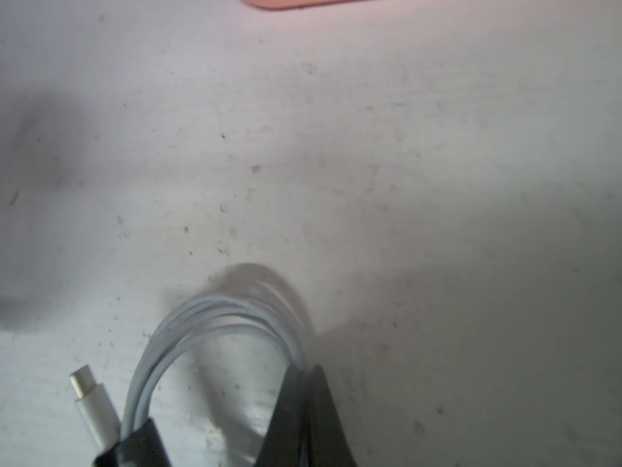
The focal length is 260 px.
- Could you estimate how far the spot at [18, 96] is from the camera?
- About 14.5 cm.
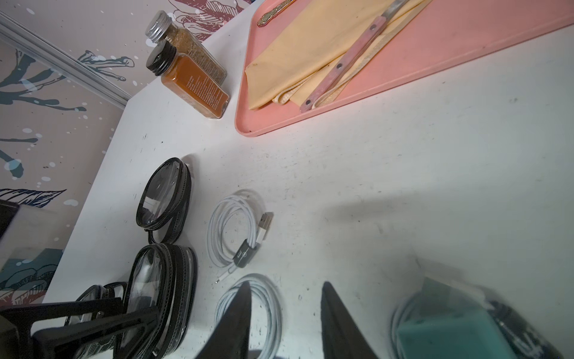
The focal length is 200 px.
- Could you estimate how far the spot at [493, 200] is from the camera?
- About 12.4 cm.
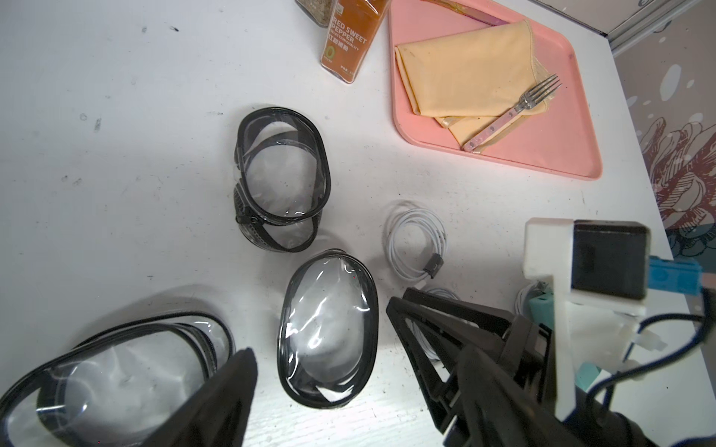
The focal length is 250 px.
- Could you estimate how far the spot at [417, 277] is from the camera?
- About 25.9 cm.
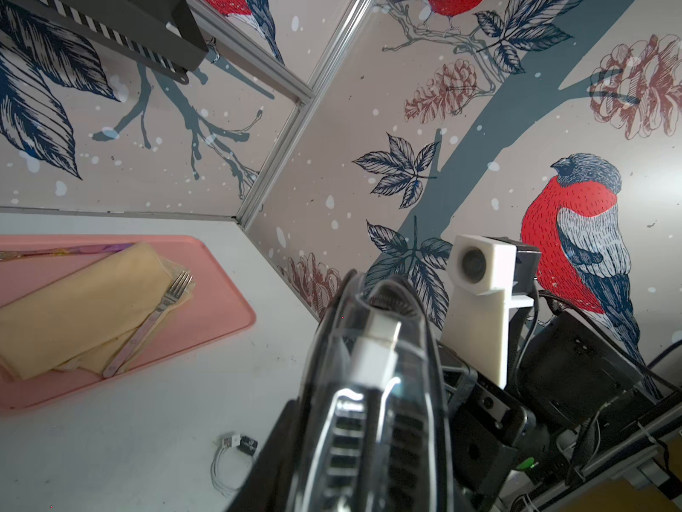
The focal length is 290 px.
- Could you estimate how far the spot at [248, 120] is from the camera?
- About 74.5 cm.
